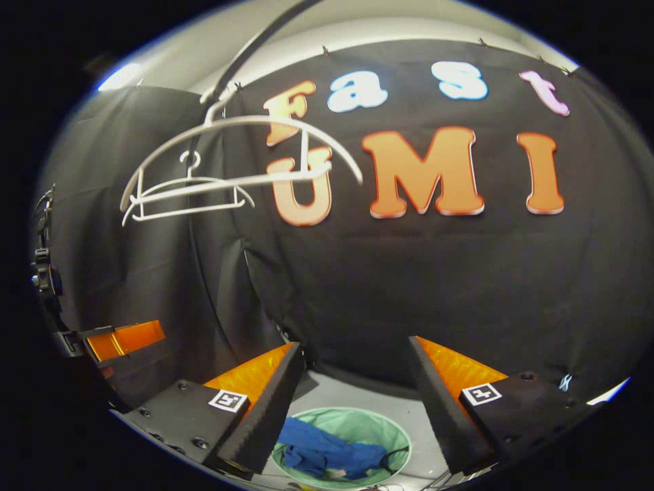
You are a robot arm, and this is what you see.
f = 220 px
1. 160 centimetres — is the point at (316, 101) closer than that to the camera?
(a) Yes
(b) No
(a) Yes
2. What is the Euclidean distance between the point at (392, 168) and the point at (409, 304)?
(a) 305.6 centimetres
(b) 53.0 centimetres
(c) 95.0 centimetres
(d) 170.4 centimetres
(b) 53.0 centimetres
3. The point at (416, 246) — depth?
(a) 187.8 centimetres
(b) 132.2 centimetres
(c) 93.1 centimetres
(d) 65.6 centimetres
(d) 65.6 centimetres
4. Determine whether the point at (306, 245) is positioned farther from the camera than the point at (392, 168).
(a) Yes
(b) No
(a) Yes
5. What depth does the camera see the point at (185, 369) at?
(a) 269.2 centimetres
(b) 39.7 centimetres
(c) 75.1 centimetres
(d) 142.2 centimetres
(c) 75.1 centimetres
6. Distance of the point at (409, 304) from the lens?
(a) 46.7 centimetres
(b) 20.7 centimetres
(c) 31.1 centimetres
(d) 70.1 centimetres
(d) 70.1 centimetres
